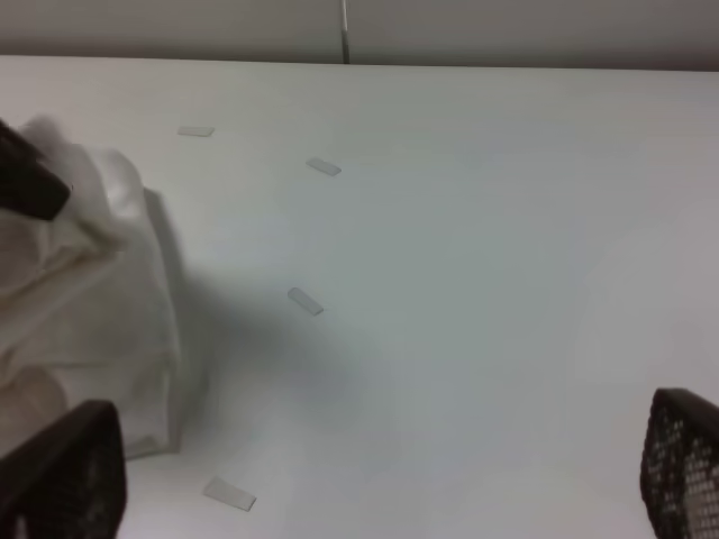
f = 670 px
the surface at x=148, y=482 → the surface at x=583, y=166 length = 37.3 centimeters
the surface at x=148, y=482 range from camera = 33.8 centimeters
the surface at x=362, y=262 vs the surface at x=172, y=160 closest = The surface at x=362, y=262
